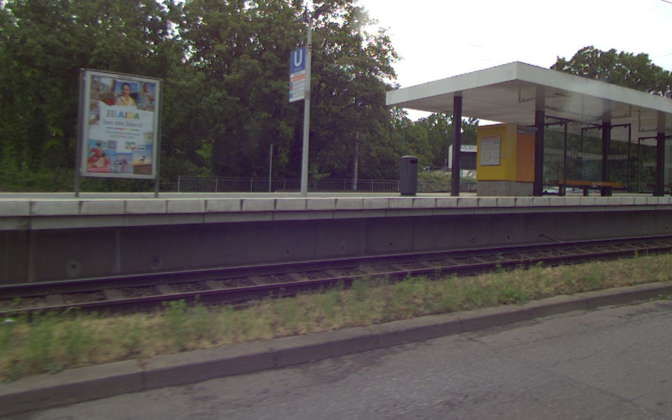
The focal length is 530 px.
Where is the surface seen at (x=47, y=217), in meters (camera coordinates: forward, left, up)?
(7.28, 3.92, -0.10)

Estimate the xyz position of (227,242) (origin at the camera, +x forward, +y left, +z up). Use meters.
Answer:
(9.32, 1.88, -0.54)

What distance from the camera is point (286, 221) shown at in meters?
9.96

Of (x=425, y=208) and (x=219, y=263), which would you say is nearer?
(x=219, y=263)

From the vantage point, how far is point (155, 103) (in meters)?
10.3

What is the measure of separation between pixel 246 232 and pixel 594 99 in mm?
10972

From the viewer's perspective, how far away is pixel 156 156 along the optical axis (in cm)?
1058

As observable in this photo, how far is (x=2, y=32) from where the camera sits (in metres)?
34.9

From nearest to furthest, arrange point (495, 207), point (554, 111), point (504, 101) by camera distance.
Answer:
point (495, 207) → point (504, 101) → point (554, 111)

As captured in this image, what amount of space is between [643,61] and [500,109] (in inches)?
1766

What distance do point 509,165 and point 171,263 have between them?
1026cm

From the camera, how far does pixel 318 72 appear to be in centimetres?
3254

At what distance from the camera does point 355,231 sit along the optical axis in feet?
35.3

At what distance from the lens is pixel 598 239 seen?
12783 mm

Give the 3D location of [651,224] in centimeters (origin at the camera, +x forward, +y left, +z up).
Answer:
(1661, -977, -41)

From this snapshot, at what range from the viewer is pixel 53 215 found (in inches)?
288

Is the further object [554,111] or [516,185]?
[554,111]

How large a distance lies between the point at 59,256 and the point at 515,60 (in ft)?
33.4

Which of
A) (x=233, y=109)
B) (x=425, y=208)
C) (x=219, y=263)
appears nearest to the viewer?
(x=219, y=263)

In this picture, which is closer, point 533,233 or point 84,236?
point 84,236

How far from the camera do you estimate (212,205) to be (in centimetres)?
844

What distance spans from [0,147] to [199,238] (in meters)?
36.5

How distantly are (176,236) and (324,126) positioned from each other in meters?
29.0
